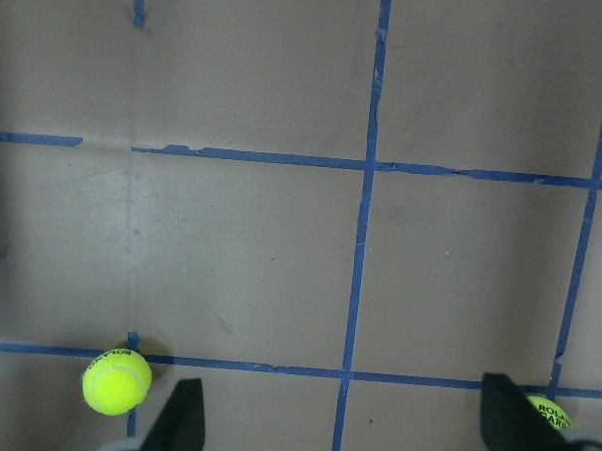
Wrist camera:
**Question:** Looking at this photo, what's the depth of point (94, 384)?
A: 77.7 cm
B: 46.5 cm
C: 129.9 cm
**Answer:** B

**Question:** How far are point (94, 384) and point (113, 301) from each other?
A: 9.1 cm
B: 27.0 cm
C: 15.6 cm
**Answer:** A

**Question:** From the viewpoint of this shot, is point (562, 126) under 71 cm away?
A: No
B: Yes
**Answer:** B

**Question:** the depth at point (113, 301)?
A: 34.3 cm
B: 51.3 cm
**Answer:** B

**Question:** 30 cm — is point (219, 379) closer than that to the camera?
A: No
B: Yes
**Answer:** A

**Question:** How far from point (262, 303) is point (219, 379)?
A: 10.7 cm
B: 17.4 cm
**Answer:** A

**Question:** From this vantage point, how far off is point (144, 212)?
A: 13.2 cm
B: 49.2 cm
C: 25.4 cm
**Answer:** B

